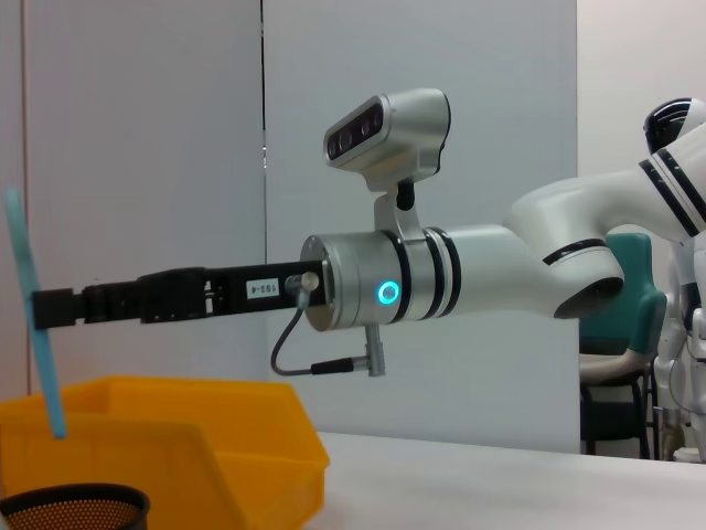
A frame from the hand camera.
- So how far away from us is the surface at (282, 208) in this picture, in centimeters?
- 90.0 cm
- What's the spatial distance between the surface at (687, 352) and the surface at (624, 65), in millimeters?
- 1019 mm
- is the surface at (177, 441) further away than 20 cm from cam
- Yes
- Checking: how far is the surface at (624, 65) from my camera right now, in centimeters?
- 237.9 cm
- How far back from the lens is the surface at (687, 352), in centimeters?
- 206.9 cm
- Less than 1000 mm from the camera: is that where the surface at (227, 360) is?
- Yes
